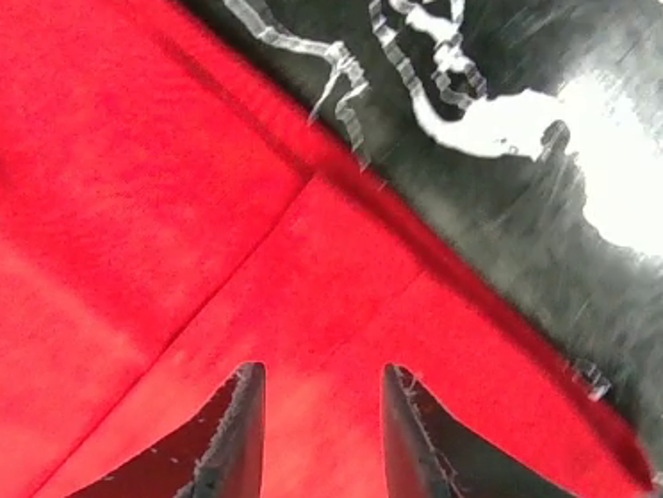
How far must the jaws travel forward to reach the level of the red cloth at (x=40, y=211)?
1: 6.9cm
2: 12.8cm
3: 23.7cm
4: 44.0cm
1
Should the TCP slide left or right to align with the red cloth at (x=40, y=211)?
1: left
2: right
1
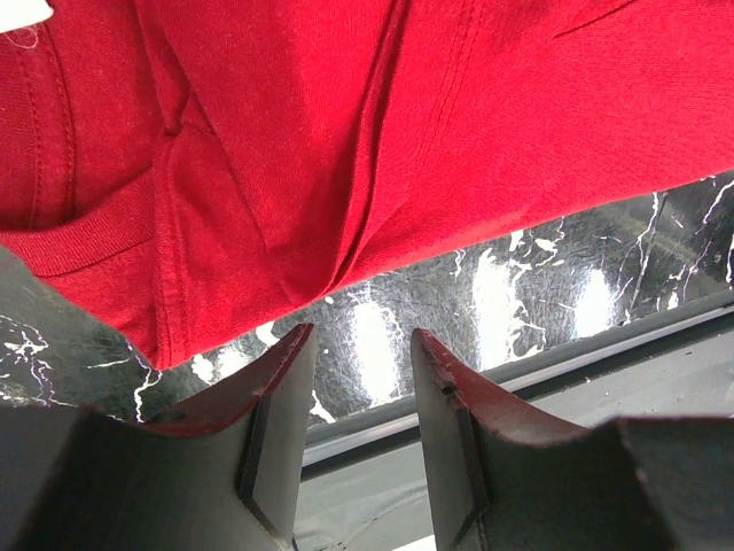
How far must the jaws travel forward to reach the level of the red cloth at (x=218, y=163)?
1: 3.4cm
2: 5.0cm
1
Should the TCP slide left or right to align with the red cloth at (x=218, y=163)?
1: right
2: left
2
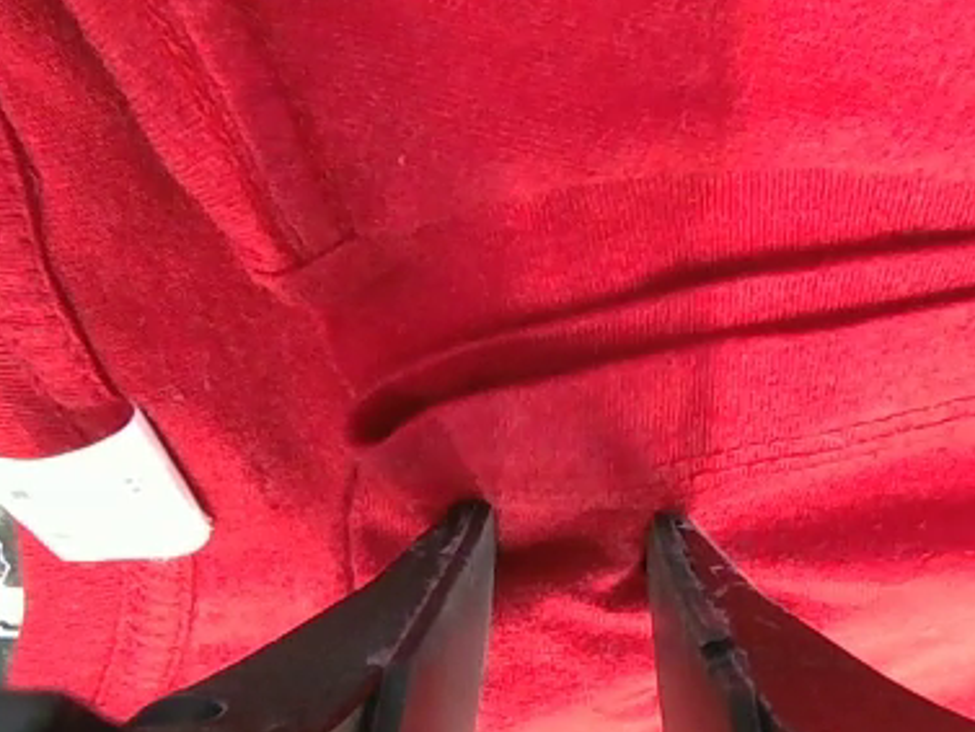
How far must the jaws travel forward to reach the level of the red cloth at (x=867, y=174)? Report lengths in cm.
1.2cm
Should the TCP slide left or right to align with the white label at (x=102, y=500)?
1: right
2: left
2
